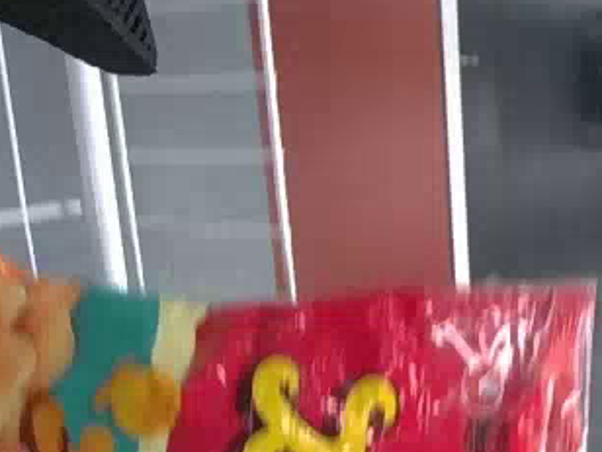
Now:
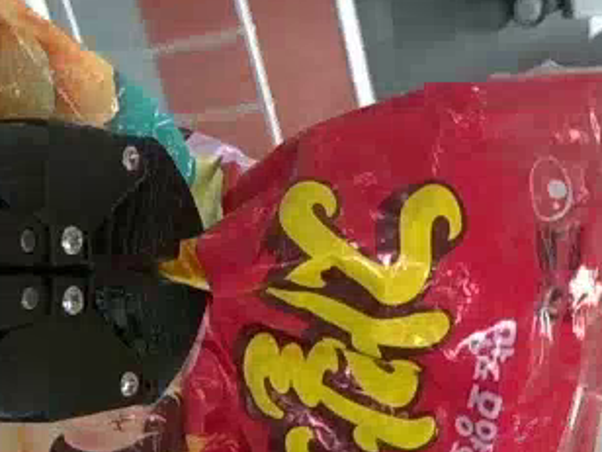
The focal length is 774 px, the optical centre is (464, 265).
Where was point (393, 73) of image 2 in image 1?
[490, 184]
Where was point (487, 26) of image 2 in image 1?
[594, 145]
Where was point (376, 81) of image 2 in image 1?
[471, 191]
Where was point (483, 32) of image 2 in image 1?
[589, 150]
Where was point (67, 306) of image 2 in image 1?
moved
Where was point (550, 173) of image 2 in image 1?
moved
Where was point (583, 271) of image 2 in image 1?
moved
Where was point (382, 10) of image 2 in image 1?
[488, 123]
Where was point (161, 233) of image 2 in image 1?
moved
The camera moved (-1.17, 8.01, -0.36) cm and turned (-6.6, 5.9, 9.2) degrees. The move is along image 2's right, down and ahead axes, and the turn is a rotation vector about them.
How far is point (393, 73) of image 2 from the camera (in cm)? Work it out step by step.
In image 1: (490, 184)
Lens distortion: small
Without the rotation = (490, 184) rotated by (6.6, -5.9, -9.2) degrees = (389, 96)
Shift in y = 96 - 73 = 23 px
Pixels from centre = 96 - 265 = -169 px
Depth = (focal length × move down - pixels from centre × move ahead) / shift = (774 × 8.01 - (-169) × (-0.36)) / 23 = (6199.74 - 60.84) / 23 = 6138.9 / 23 = 266.9 cm
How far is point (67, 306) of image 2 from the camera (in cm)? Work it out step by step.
In image 1: it moved, so can't triangulate
Depth by eye ≈ 13.9 cm
